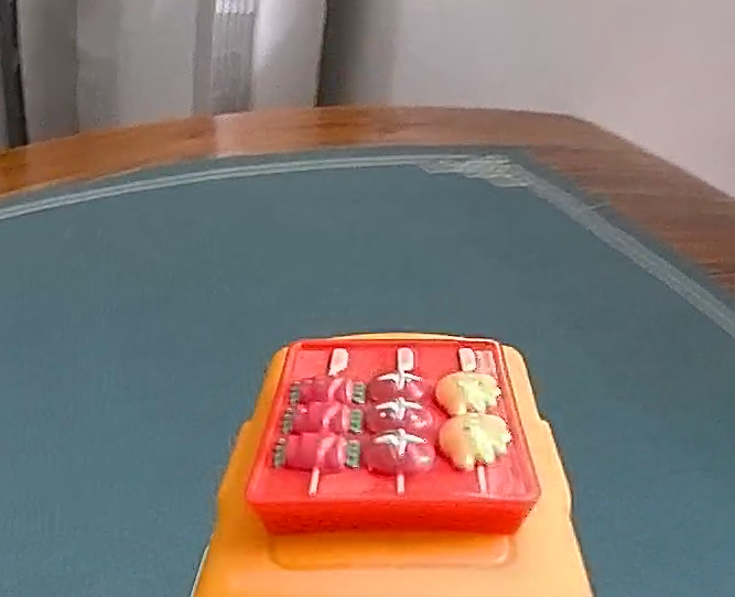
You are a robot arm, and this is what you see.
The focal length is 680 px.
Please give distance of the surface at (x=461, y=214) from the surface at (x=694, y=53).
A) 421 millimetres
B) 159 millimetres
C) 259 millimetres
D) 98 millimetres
A)
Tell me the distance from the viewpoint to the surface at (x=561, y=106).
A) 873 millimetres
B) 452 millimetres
A)
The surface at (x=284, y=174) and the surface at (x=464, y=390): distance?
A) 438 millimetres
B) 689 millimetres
A)
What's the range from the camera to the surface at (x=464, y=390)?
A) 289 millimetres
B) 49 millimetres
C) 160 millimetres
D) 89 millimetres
D)
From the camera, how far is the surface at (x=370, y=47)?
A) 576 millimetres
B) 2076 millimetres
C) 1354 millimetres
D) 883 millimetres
C)
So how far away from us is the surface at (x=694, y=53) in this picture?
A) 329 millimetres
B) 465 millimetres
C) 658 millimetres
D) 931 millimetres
C)
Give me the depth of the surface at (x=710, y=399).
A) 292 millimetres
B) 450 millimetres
A)
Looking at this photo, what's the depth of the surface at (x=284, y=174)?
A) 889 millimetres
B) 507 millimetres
B)
